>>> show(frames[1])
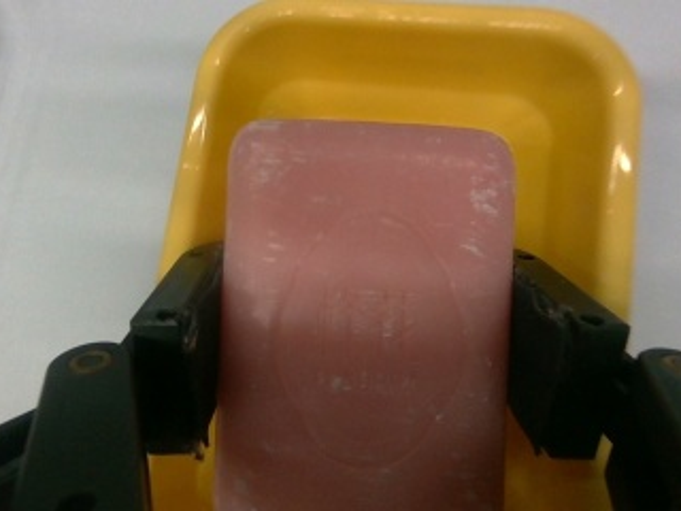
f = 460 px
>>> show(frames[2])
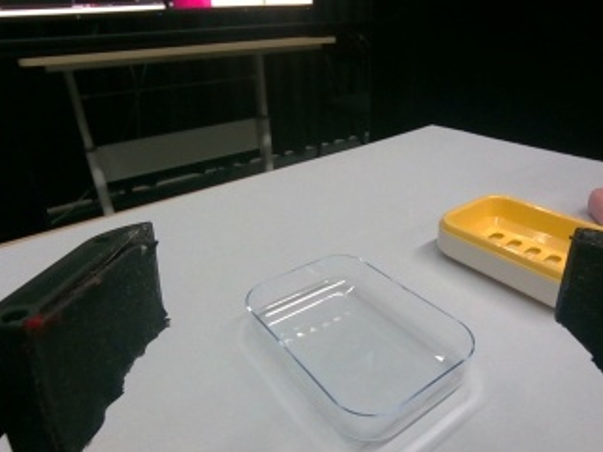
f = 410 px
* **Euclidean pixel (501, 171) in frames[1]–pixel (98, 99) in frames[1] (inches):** 4.9
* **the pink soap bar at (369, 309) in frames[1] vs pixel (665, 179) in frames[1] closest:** pink soap bar at (369, 309) in frames[1]
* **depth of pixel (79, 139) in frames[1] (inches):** 5.4
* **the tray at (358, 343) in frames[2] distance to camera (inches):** 10.7
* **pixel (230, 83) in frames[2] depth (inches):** 91.1
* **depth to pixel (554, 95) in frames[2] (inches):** 34.9
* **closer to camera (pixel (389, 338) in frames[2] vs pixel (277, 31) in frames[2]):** pixel (389, 338) in frames[2]
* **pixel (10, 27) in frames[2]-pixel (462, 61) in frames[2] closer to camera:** pixel (462, 61) in frames[2]
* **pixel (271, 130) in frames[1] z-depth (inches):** 3.0
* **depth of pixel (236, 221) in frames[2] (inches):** 17.7
